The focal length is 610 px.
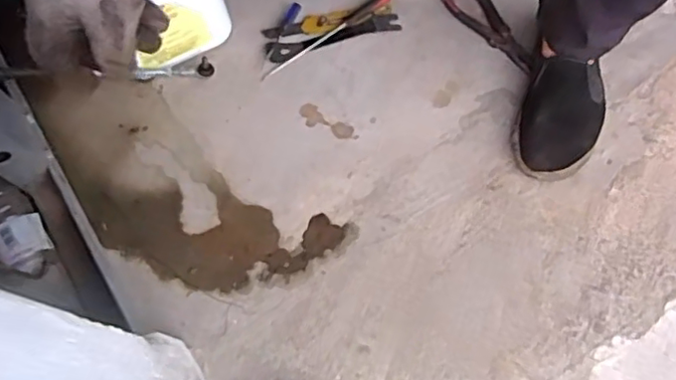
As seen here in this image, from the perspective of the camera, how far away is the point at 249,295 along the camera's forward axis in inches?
30.18

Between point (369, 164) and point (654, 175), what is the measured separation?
369 millimetres

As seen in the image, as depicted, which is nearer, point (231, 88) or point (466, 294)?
point (466, 294)

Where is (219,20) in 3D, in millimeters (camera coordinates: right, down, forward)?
(-162, -232, 845)

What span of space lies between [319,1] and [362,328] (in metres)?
0.477

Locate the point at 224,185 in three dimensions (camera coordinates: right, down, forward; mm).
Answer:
(-151, -6, 817)

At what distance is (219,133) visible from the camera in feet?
2.758

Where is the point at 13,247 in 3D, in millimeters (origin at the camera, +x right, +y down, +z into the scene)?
(-395, 70, 755)

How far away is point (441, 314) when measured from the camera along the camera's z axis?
2.437 feet

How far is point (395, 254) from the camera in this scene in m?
0.773

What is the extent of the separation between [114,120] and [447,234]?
490 millimetres

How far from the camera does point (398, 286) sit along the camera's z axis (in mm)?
760

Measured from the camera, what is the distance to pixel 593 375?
70.7 centimetres

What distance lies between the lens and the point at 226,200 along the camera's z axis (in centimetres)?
81.0

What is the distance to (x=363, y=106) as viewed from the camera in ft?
2.786

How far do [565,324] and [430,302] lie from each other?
161 millimetres

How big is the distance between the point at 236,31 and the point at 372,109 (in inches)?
9.17

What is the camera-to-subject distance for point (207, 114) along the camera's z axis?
85.0 cm

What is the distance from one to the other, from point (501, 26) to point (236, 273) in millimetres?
502

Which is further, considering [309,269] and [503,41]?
[503,41]

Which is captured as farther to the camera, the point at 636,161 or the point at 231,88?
the point at 231,88
